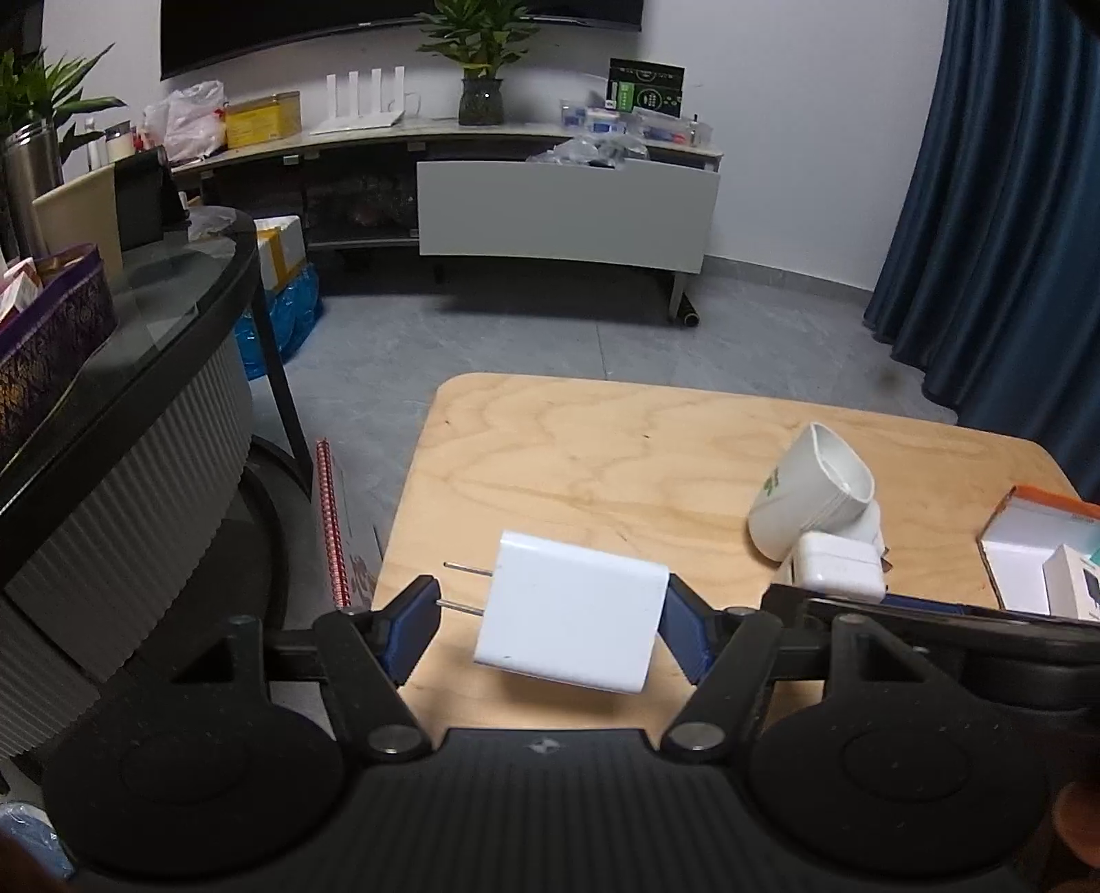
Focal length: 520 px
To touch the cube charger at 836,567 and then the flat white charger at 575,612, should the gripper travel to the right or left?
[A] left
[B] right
A
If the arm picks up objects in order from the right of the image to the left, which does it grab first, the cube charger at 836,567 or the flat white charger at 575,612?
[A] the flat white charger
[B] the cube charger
B
